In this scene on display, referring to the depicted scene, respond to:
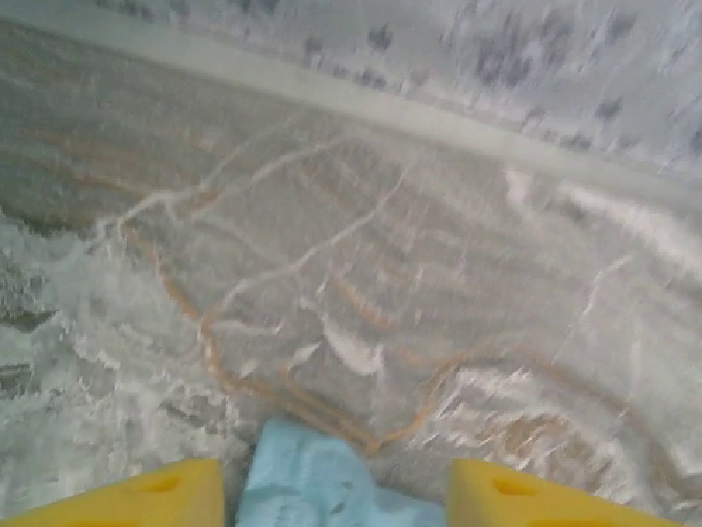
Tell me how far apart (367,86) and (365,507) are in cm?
18.1

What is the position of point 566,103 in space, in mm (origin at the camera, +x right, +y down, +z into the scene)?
(101, -75, 267)

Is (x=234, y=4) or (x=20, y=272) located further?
(x=234, y=4)

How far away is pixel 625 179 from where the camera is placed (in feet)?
0.92

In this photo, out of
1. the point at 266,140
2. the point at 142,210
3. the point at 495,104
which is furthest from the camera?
the point at 495,104

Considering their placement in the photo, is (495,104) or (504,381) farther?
(495,104)

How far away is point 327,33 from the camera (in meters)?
0.25

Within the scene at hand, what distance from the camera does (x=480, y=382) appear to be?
233mm

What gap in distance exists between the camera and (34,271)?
0.658 ft

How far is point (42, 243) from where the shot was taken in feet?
0.67

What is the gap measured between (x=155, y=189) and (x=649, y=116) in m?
0.23

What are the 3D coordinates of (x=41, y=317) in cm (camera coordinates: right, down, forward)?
(-11.4, 2.0, 19.7)

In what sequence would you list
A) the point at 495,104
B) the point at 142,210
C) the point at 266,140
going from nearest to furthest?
1. the point at 142,210
2. the point at 266,140
3. the point at 495,104

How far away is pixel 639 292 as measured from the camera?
265 mm

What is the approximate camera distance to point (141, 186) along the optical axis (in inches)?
8.62

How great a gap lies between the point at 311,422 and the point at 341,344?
0.03m

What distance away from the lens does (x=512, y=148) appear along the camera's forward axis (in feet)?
0.88

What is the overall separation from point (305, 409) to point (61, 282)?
104 millimetres

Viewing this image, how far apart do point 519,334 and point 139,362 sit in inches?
6.22

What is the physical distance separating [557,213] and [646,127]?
63 millimetres

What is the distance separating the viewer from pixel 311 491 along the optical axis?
0.20 meters

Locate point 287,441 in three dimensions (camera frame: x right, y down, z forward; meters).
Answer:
(-0.024, 0.068, 0.206)
